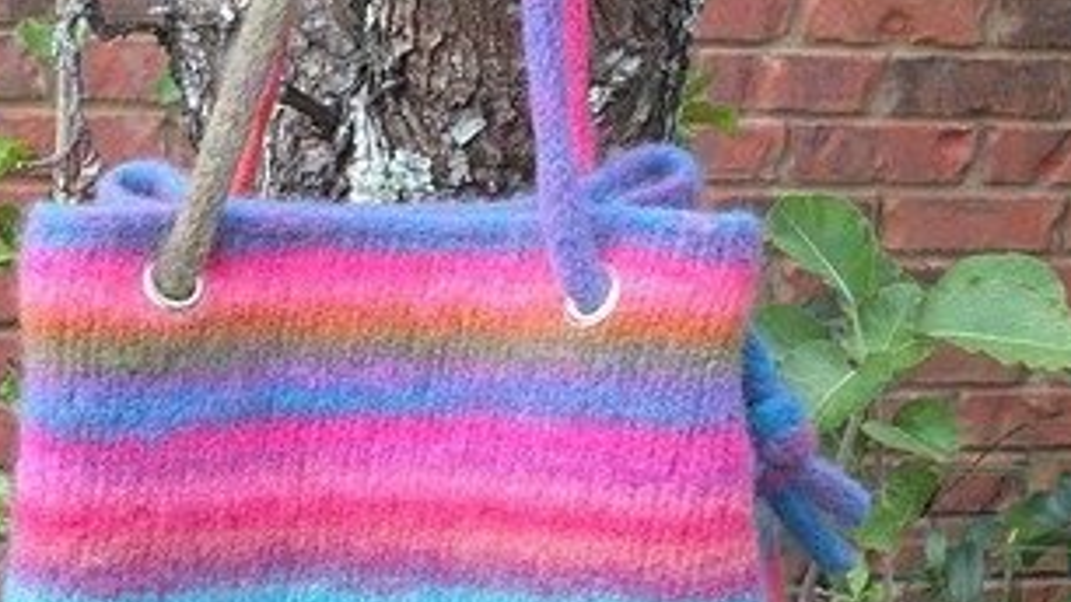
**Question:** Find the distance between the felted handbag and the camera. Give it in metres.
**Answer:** Around 1.48 m.

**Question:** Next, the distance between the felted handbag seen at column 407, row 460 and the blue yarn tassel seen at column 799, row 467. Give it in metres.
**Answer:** Roughly 0.20 m.

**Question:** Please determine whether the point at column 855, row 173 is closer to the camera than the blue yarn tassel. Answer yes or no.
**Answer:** No.

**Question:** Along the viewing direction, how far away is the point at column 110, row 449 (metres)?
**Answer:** It's 1.44 m away.

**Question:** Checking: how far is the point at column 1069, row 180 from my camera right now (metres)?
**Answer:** I'd say 3.30 m.

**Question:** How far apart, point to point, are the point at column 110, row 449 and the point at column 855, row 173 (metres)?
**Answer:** Close to 1.89 m.

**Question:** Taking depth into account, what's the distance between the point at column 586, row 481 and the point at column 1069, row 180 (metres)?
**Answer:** Somewhere around 1.94 m.

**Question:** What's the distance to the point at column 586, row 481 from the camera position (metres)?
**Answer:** 1.45 m.

